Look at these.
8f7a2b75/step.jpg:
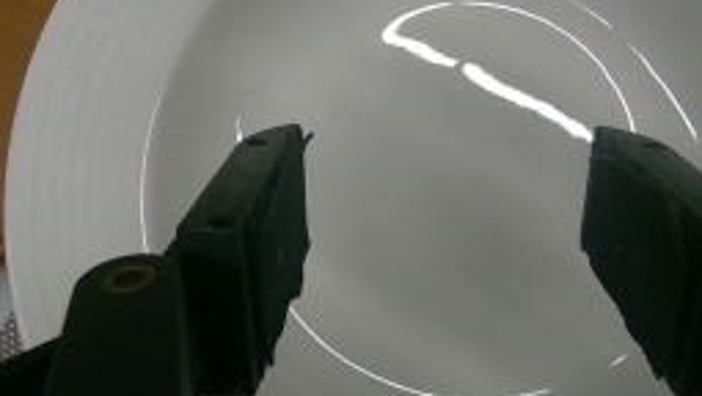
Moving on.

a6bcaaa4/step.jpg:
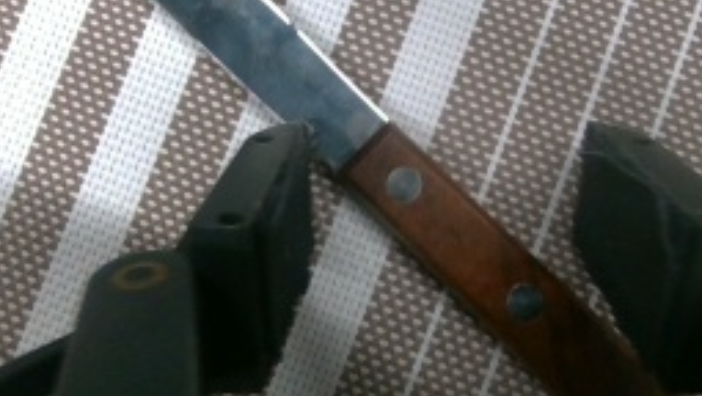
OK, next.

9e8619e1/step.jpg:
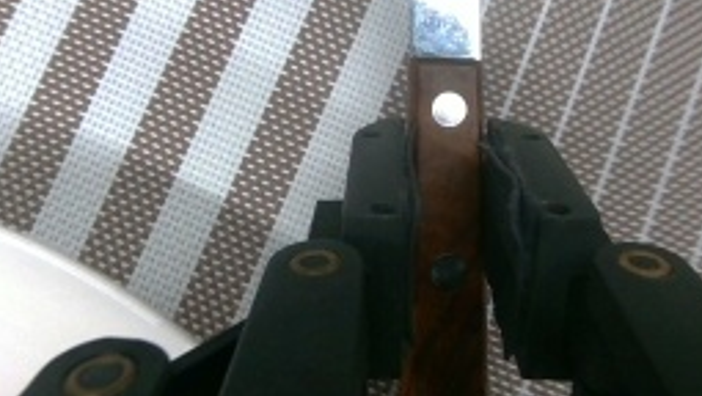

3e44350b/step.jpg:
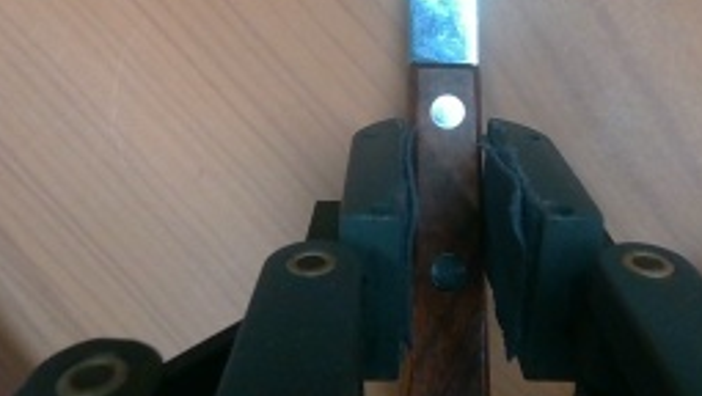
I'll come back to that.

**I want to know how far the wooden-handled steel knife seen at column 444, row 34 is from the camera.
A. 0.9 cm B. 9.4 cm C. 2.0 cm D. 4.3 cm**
B.

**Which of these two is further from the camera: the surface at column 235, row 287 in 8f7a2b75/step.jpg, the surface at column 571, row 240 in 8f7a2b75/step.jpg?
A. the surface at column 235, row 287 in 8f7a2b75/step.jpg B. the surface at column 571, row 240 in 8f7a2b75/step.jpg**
B.

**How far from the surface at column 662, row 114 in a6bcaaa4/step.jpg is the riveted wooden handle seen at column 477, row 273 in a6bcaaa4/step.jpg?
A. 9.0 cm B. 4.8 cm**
B.

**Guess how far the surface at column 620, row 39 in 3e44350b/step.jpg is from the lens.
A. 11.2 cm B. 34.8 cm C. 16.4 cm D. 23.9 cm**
A.

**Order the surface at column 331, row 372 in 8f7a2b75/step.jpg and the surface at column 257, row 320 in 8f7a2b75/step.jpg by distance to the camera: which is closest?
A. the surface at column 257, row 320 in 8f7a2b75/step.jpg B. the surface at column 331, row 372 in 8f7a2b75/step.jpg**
A.

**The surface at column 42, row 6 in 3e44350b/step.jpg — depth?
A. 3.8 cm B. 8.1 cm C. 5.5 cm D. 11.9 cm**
D.

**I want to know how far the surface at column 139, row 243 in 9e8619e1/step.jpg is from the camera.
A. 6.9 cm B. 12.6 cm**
B.

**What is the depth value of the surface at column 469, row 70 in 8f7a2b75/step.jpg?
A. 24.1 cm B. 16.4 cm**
B.

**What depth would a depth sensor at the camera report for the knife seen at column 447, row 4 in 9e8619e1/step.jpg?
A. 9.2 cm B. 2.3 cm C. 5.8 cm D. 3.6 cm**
A.

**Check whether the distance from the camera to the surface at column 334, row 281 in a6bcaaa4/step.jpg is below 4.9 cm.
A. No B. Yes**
A.

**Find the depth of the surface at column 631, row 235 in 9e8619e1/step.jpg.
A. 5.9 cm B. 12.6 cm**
B.

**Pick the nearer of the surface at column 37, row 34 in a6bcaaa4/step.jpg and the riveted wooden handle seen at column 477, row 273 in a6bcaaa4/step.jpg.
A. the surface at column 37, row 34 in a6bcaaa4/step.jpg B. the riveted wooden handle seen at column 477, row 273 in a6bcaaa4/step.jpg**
B.

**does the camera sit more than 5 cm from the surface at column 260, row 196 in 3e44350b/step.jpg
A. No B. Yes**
B.

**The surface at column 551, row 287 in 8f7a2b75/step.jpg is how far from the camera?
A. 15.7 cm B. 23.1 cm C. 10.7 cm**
A.

